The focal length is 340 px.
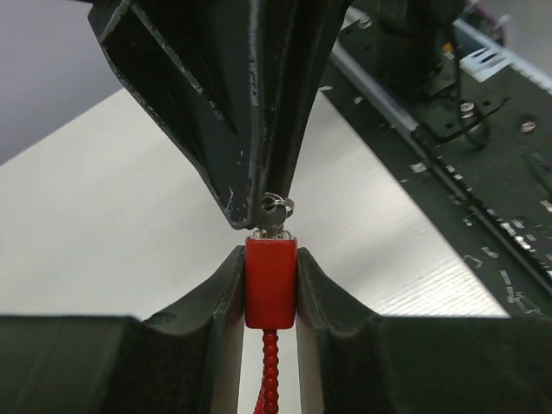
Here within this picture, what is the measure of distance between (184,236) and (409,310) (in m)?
0.234

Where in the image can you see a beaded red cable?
(269,368)

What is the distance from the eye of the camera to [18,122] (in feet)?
1.788

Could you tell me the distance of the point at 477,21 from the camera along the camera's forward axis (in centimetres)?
37.2

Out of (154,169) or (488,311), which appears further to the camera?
(154,169)

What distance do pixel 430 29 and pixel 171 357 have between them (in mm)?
331

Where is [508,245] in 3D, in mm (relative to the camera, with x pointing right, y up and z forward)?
(194, -32, 277)

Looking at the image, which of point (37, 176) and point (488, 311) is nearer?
point (488, 311)

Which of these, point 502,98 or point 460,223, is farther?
point 502,98

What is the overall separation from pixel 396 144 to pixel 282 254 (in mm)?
285

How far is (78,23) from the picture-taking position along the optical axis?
1.575 ft

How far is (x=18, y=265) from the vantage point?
1.383 ft

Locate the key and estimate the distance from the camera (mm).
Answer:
(275,220), 125 mm

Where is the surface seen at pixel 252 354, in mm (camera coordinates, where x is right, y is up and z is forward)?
(-20, -128, 290)

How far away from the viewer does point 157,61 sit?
4.61 inches

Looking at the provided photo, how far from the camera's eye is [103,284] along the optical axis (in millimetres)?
370

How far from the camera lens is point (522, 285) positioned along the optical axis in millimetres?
267

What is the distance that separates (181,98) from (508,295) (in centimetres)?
28.7

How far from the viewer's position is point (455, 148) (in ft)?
1.036
